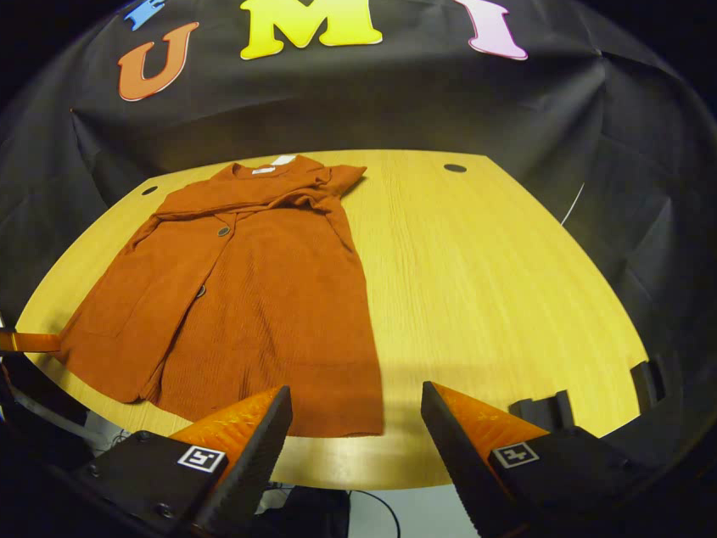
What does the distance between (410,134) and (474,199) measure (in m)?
0.34

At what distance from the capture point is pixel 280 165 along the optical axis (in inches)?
23.51

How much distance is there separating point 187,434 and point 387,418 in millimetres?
154

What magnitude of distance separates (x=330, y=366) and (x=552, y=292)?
28.2cm

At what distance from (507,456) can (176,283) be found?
0.37 m

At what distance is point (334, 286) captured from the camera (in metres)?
0.29

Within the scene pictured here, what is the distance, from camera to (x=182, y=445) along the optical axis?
0.203ft

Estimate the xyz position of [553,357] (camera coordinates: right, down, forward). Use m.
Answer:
(0.198, 0.100, 0.209)

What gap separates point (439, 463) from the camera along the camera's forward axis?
0.15 m

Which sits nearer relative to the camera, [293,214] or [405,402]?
[405,402]

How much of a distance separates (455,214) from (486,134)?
0.44 m

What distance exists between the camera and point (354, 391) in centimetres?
20.2

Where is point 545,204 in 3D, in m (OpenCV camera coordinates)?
(0.664, -0.263, 0.778)

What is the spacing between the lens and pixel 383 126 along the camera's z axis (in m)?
0.63

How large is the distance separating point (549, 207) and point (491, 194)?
1.710ft

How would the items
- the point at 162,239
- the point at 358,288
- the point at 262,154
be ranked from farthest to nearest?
the point at 262,154
the point at 162,239
the point at 358,288

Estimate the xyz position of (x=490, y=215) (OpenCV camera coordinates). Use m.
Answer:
(0.226, -0.105, 0.418)

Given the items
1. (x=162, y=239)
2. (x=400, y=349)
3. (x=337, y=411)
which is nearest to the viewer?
(x=337, y=411)

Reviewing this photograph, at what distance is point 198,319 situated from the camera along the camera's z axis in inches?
9.96

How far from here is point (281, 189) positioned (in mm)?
432

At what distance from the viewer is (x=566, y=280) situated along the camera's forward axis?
29.2 cm

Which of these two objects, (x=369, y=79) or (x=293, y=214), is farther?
(x=369, y=79)

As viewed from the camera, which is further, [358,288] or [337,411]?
[358,288]
